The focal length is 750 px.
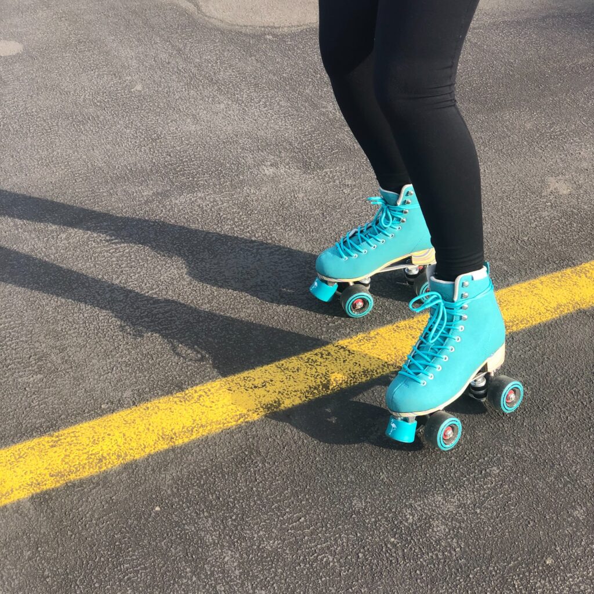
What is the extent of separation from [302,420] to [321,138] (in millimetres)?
2054

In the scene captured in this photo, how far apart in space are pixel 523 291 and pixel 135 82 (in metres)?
2.80

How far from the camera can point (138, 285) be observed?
3.00m

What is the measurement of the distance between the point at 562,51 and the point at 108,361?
382 centimetres

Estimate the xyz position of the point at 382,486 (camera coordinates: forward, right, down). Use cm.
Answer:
(215, 24, 54)

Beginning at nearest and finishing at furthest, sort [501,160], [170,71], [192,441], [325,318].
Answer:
[192,441] → [325,318] → [501,160] → [170,71]

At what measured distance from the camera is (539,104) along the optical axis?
4.34m

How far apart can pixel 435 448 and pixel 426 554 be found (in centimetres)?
39

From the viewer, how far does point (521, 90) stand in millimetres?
4492

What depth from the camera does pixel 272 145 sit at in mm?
3963

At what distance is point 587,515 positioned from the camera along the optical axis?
2043 mm

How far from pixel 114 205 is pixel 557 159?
2218mm

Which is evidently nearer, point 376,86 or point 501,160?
point 376,86

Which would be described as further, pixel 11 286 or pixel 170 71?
pixel 170 71

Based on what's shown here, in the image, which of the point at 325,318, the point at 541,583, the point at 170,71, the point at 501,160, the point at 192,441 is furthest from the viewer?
the point at 170,71

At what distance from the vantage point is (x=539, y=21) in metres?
5.38

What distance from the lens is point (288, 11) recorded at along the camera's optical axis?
545 cm

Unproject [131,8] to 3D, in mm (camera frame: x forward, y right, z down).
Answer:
(5473, -1199, -2092)

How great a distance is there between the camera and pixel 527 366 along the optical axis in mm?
2582

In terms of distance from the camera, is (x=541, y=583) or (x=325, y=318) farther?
(x=325, y=318)

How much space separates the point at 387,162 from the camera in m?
2.62

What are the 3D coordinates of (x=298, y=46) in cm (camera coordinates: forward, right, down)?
(500, 1, -167)

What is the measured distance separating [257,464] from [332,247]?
902 mm
